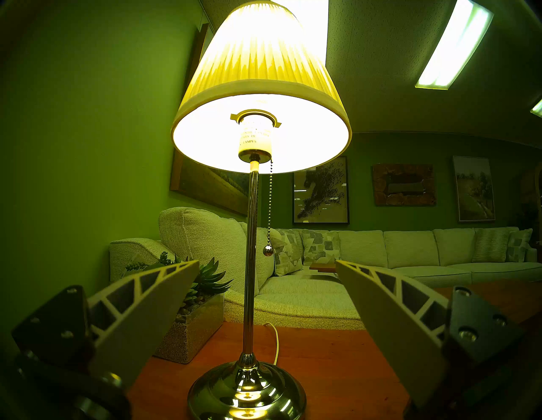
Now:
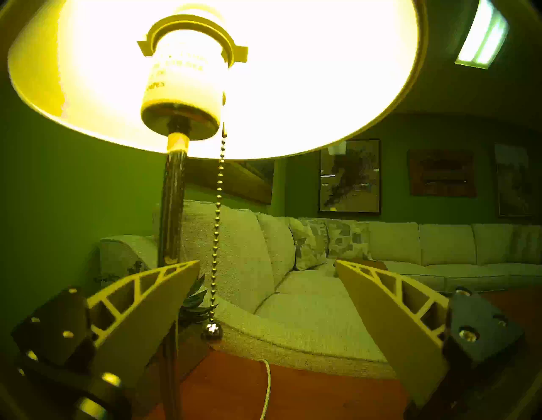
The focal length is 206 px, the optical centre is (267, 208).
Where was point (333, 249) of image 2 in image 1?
[308, 256]
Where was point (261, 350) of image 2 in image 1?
[264, 317]
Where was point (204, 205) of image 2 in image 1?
[202, 212]
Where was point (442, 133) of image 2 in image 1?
[402, 150]
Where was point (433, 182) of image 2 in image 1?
[395, 193]
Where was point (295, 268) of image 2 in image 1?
[274, 273]
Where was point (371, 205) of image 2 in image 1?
[340, 216]
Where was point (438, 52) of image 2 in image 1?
[399, 78]
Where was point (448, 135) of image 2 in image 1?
[408, 151]
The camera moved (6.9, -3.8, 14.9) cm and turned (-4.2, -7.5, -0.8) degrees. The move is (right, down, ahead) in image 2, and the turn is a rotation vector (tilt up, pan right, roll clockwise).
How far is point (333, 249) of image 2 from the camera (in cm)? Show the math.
In image 1: (308, 256)
Lens distortion: small
Without the rotation = (308, 256) rotated by (4.2, 7.5, 0.8) degrees = (336, 242)
Shift in y = 242 - 249 = -7 px, too small to triangulate
Estimated depth: about 208.4 cm
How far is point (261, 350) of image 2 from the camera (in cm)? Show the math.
In image 1: (264, 317)
Lens distortion: too large to triangulate
Estimated depth: about 39.5 cm
